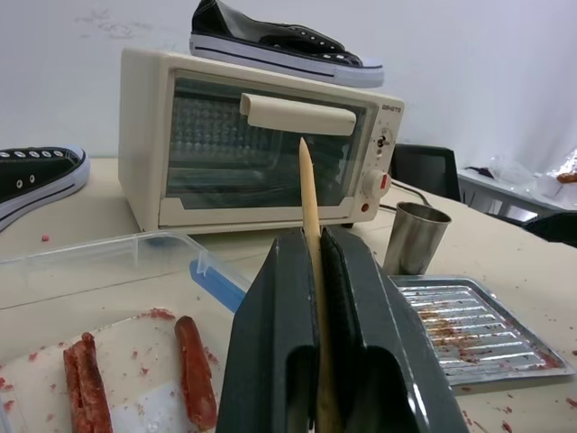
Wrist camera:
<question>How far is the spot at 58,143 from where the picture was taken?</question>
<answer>57.2 centimeters</answer>
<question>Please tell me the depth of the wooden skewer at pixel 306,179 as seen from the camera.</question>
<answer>13.1 centimeters</answer>
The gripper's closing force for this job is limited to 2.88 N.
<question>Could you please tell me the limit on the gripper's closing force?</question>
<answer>The gripper's closing force is limited to 2.88 N.</answer>
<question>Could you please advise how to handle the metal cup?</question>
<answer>Grip its sides gently and keep it upright.</answer>
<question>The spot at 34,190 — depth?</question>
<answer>40.3 centimeters</answer>
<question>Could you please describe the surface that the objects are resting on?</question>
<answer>They are on a pale, cream-coloured tabletop with some reddish crumbs scattered on it.</answer>
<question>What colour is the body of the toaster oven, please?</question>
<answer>Cream or off-white.</answer>
